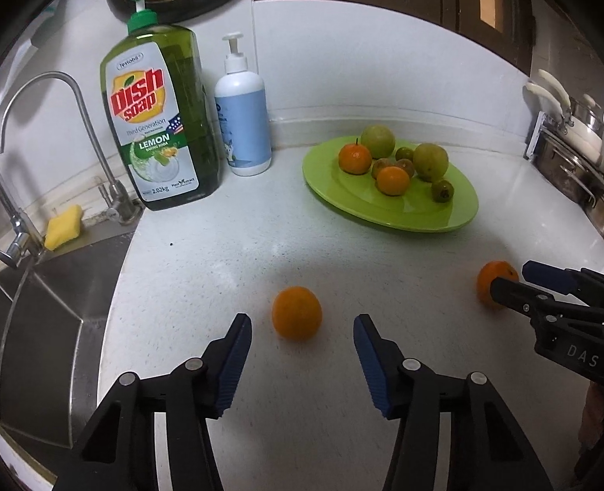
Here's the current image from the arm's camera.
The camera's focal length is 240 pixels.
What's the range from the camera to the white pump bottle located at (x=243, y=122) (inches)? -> That's 9.6 inches.
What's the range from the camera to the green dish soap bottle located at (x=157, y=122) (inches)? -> That's 7.3 inches.
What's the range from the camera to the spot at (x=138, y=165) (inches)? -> That's 8.2 inches.
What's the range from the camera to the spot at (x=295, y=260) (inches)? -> That's 7.8 inches.
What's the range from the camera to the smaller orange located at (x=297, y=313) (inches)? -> That's 5.4 inches.
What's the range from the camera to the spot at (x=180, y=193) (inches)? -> That's 9.9 inches.
